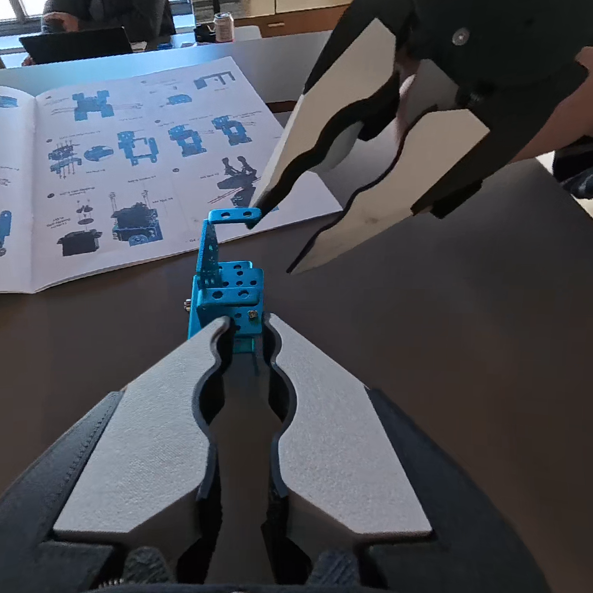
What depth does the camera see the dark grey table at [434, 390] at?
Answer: 18.6 cm
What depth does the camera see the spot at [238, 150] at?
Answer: 32.6 cm
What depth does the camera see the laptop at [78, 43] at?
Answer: 120.7 cm
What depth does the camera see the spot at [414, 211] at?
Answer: 18.5 cm
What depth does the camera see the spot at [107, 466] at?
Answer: 6.7 cm
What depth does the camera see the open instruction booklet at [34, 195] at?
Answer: 28.1 cm
